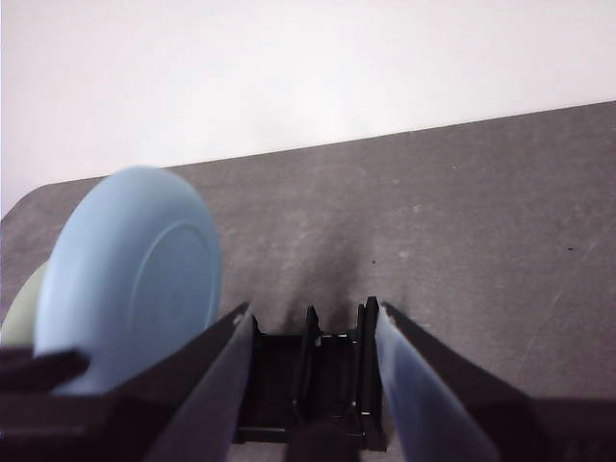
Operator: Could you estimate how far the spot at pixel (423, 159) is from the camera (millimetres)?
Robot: Looks like 679 millimetres.
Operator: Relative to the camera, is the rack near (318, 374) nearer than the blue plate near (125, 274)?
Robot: no
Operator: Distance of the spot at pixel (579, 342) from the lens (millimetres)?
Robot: 423 millimetres.
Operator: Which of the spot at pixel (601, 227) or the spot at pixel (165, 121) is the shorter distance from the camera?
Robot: That would be the spot at pixel (601, 227).
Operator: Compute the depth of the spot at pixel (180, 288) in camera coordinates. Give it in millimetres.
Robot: Somewhere near 337 millimetres.
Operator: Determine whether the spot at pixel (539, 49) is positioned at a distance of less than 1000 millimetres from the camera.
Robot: yes
